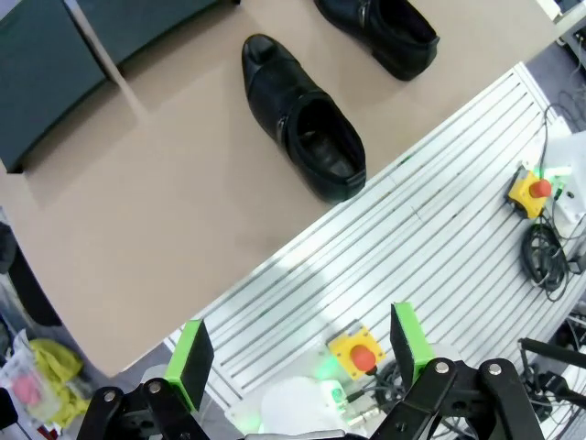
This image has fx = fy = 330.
- depth to the spot at (310, 366): 58.1 cm.
- estimated depth of the spot at (333, 138): 41.0 cm.
- estimated depth of the spot at (45, 356): 109.7 cm.
- farther of the spot at (142, 181) and the spot at (352, 370): The spot at (352, 370).
- the spot at (297, 225) z distance from camera: 45.6 cm.
- the spot at (34, 326) depth estimate: 117.2 cm.
- the spot at (297, 225) to the spot at (45, 356) dist: 142.0 cm.
